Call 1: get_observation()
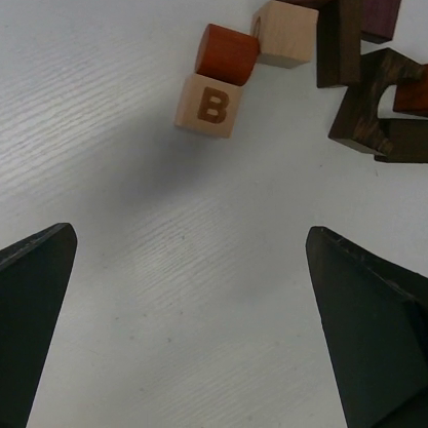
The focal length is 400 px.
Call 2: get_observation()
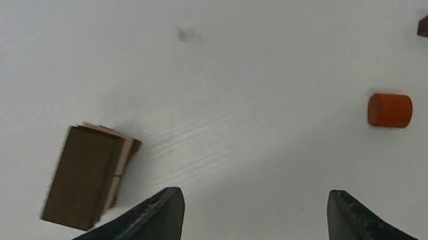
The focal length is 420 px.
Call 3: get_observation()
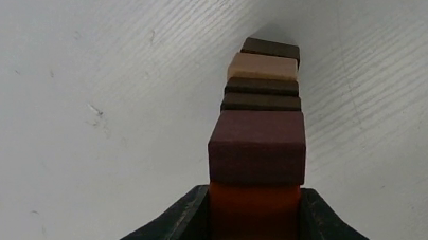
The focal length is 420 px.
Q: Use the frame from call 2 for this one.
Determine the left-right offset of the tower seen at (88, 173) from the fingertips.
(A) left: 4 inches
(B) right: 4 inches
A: (A)
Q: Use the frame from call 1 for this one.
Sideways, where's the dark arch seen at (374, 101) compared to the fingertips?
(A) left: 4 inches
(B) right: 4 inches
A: (B)
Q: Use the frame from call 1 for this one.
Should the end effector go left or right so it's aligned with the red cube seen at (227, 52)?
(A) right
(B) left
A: (A)
